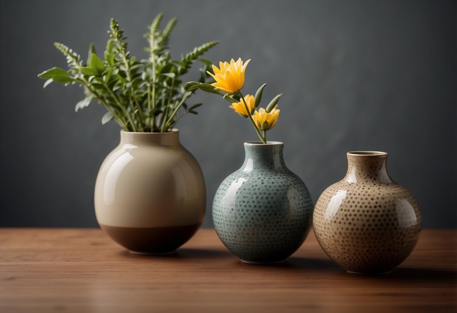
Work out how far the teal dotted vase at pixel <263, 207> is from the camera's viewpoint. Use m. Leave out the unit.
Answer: 1.20
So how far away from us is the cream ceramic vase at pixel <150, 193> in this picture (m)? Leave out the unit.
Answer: 1.27
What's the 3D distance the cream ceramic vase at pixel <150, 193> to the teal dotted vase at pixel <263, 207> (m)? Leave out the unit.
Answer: 0.19
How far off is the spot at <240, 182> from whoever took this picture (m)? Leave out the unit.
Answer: 1.23
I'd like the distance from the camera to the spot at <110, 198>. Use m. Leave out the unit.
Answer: 1.29
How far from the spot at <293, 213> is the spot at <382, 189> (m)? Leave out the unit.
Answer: 0.14
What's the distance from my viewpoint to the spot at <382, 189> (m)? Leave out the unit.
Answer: 1.15
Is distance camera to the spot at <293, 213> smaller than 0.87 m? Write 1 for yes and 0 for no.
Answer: 0
